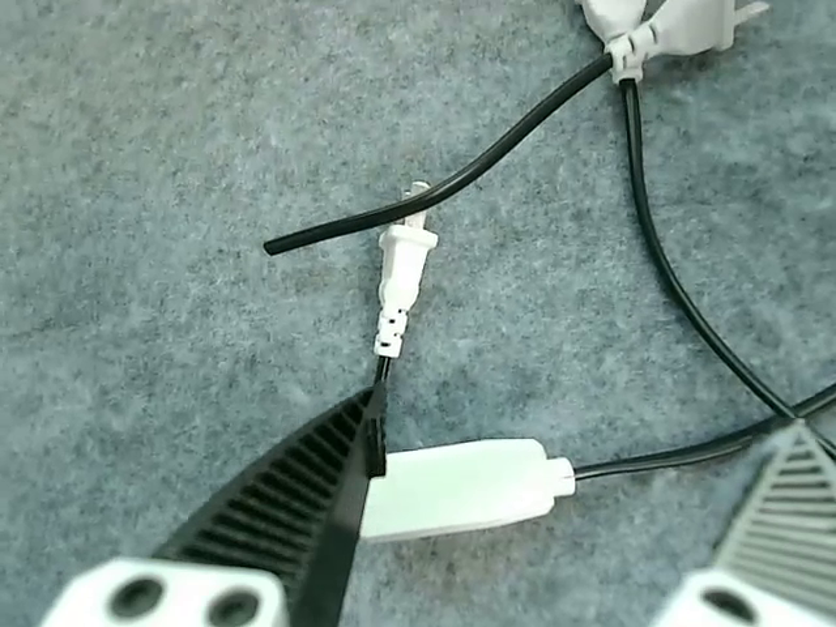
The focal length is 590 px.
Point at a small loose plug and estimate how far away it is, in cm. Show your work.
Pixel: (405, 268)
Edges: (374, 340), (417, 215)
Span in the image = √((417 - 374)² + (340 - 215)²) = 132 px
Physical span ≈ 4.0 cm
Depth = focal length · physical span / span in the image = 590 · 4.0 / 132 = 17.9 cm
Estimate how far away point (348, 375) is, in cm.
18.5
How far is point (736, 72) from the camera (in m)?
0.188
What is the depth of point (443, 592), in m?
0.166
